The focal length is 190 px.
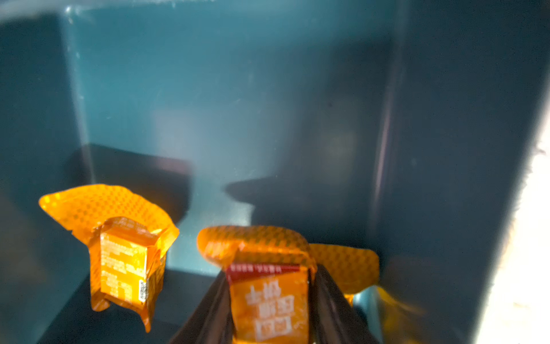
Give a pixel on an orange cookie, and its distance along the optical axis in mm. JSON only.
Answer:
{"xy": [267, 304], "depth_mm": 75}

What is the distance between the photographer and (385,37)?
90 millimetres

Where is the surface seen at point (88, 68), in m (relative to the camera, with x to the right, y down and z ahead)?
(-0.110, -0.057, 0.117)

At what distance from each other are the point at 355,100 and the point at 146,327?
177mm

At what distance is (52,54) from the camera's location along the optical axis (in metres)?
0.11

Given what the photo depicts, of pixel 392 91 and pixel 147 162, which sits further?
pixel 147 162

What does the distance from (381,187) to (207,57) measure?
113mm

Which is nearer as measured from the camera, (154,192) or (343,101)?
(343,101)

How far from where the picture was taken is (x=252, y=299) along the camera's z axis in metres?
0.07

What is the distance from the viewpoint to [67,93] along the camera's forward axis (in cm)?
11.5

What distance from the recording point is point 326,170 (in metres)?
0.11

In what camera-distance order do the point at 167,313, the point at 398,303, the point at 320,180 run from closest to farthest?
the point at 398,303
the point at 320,180
the point at 167,313

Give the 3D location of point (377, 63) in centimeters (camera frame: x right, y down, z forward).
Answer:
(5.1, -4.7, 9.2)

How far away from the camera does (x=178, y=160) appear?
0.12 meters

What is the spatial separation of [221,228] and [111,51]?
0.384 feet

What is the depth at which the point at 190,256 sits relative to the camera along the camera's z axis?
0.421ft

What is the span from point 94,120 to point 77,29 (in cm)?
4.9

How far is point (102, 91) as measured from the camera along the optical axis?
0.12 m
